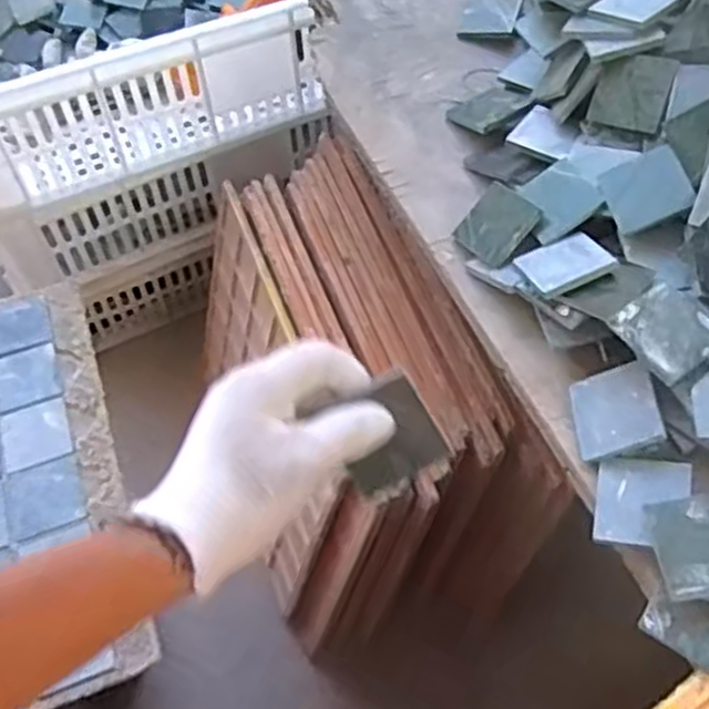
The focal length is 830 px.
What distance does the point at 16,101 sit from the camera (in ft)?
2.380

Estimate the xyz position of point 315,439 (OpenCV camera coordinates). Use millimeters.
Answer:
(-17, 37, 380)

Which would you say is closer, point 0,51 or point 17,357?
point 17,357

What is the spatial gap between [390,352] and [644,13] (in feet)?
1.059

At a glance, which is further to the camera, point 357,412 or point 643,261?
point 643,261

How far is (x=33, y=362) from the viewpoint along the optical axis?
674mm

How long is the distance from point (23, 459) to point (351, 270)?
0.303 meters

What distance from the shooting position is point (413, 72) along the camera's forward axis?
660 millimetres

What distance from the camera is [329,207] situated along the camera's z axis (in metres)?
0.774

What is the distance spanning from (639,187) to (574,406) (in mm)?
144

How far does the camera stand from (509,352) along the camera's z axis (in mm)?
525

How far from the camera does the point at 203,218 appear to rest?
100.9 centimetres

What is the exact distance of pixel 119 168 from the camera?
0.865 meters

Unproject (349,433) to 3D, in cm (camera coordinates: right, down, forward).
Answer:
(-0.2, 3.6, 38.8)

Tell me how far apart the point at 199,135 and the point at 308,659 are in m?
0.562

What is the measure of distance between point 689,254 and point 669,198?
4.0cm

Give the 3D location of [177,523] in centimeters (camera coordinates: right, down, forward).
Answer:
(-7.3, 6.9, 35.4)

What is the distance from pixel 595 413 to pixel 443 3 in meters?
0.421

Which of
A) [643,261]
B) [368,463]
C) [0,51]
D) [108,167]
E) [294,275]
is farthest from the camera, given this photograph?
[0,51]

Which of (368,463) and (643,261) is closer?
(368,463)

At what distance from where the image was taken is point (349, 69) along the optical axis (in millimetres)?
655

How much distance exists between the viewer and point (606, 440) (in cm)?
47.3

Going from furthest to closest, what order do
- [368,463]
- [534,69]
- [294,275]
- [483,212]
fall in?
[294,275]
[534,69]
[483,212]
[368,463]
